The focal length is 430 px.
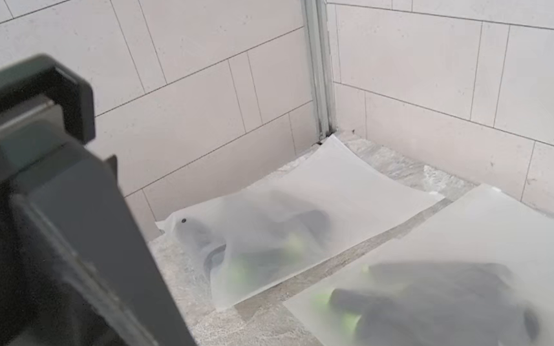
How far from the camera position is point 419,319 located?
459mm

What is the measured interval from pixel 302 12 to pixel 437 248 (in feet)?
1.569

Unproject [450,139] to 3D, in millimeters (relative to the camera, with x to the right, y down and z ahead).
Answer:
(266, -41, 684)

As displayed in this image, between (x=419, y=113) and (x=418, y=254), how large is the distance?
0.257 meters

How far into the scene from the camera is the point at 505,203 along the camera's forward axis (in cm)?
58.6

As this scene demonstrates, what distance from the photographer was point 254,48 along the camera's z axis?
31.74 inches

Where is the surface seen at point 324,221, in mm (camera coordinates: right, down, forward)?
(67, 68, 606)

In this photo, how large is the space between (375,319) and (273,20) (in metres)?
0.527

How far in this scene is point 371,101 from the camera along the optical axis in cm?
80.4

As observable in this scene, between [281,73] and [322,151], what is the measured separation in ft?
0.520

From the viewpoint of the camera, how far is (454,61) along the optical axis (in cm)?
64.3

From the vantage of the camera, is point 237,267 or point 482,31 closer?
point 237,267

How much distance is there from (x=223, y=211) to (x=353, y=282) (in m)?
0.211

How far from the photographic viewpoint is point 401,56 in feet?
2.362

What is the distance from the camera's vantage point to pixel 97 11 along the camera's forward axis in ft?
2.178

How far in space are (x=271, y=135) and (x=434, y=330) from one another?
51.3 cm

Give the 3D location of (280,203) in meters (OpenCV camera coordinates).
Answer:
(0.006, 0.046, 0.620)

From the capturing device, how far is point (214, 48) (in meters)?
0.768

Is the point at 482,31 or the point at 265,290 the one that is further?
the point at 482,31

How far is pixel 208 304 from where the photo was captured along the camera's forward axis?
0.551 metres
